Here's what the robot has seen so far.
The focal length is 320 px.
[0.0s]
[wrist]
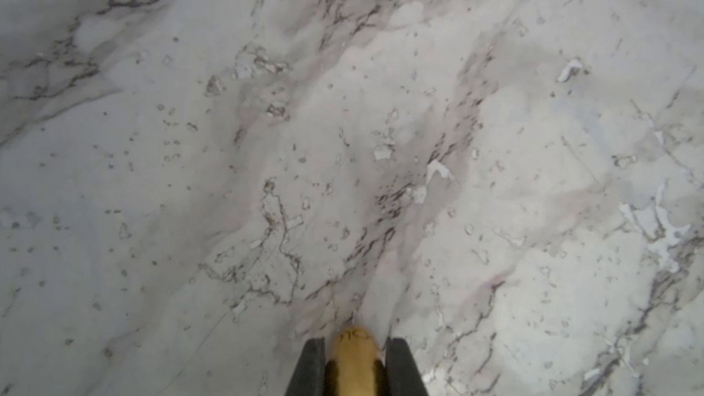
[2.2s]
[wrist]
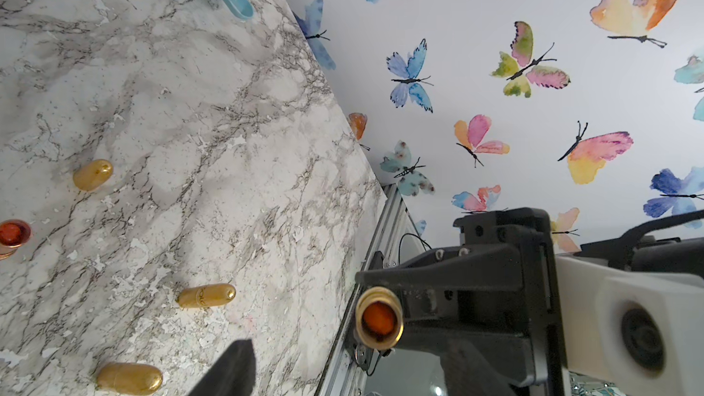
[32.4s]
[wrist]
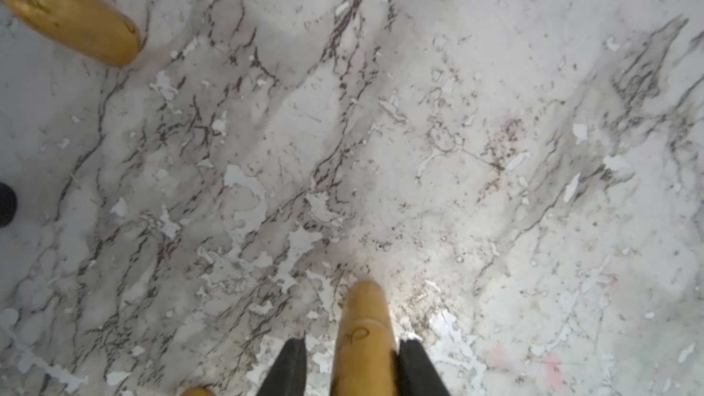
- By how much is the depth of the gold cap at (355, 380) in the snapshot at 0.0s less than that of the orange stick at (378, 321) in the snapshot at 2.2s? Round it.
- 0.05m
